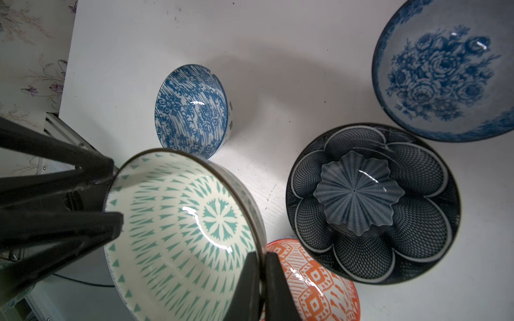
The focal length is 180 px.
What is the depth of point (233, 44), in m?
0.261
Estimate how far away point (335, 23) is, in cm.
21.1
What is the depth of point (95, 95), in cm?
38.9
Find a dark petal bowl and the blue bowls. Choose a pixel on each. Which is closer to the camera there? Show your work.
Dark petal bowl: pixel (373, 203), depth ≈ 16.7 cm
Blue bowls: pixel (192, 110), depth ≈ 27.7 cm
Compare the depths: 16.7 < 27.7
Answer: dark petal bowl
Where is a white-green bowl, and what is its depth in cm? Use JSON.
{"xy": [181, 228], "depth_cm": 15.0}
